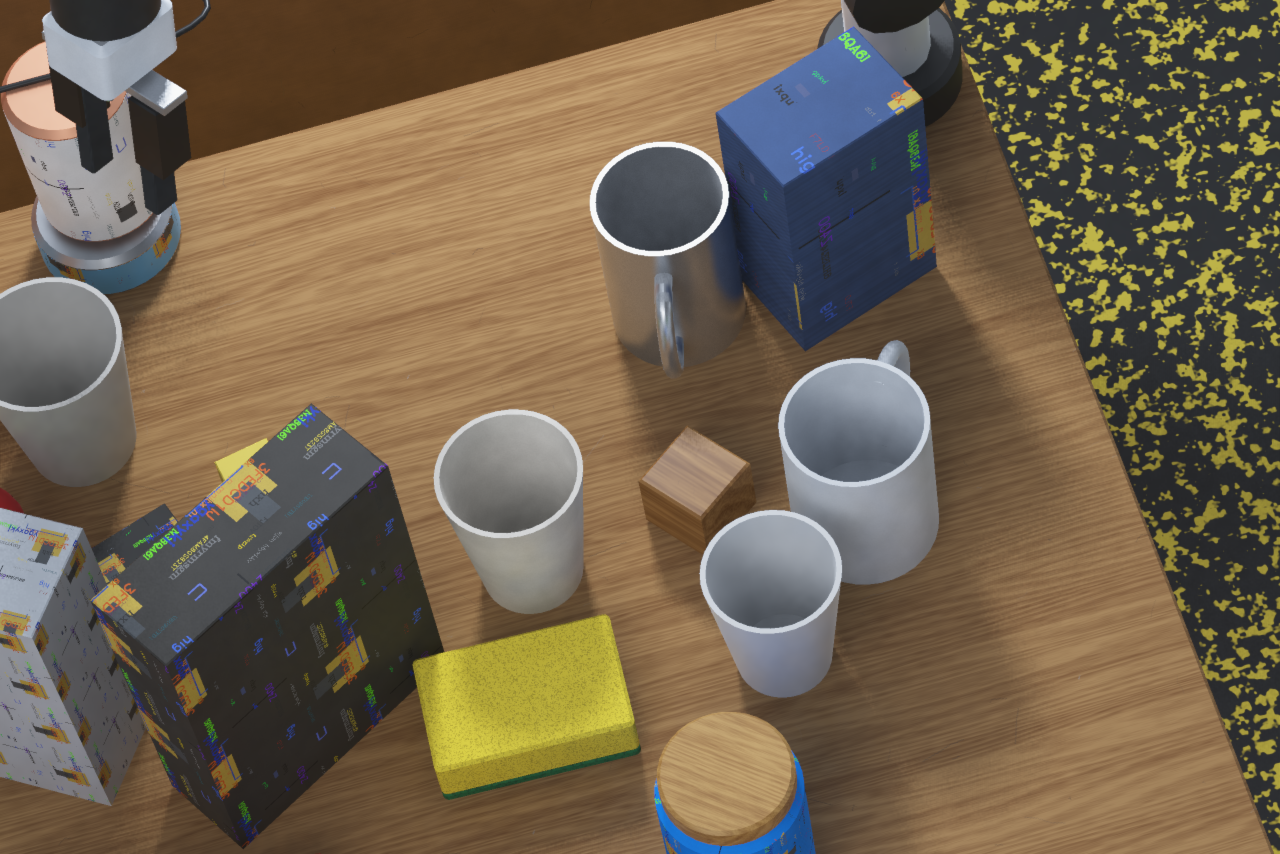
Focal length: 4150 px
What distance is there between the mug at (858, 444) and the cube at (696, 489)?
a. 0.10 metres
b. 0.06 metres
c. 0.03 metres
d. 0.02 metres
a

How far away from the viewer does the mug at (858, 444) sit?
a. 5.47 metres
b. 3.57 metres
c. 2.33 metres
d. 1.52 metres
c

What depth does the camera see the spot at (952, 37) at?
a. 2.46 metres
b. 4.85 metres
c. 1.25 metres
a

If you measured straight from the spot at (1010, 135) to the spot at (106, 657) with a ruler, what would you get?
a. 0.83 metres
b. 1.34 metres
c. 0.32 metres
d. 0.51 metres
b

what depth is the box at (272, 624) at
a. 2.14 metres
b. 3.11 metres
a

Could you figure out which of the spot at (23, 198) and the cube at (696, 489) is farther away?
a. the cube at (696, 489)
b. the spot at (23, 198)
b

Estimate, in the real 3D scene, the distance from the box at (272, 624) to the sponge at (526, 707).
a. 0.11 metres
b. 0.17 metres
b

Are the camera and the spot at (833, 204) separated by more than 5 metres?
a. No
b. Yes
a

